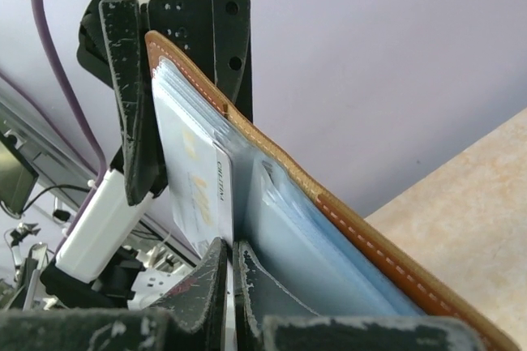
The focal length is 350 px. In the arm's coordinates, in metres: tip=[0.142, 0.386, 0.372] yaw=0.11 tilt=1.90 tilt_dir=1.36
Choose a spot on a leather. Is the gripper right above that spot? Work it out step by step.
Leather: pixel (417, 282)
Spot straight below the gripper: (232, 243)
Offset right in the image ≈ 0.051 m
Offset up in the image ≈ -0.063 m
Image right, in the arm's axes = (cos(yaw), sin(yaw)) = (cos(0.11), sin(0.11)) = (0.994, 0.110)
Image up, in the arm's axes = (-sin(yaw), cos(yaw)) = (-0.110, 0.994)
Move = offset right × image right + offset up × image up = 0.051 × (0.994, 0.110) + (-0.063) × (-0.110, 0.994) = (0.058, -0.057) m
New position = tip + move = (0.142, 0.386) + (0.058, -0.057) = (0.200, 0.329) m
Length of the move = √(0.058² + (-0.057)²) = 0.081 m
Lined up (within 0.02 m)? 0.081 ≥ 0.02, so no
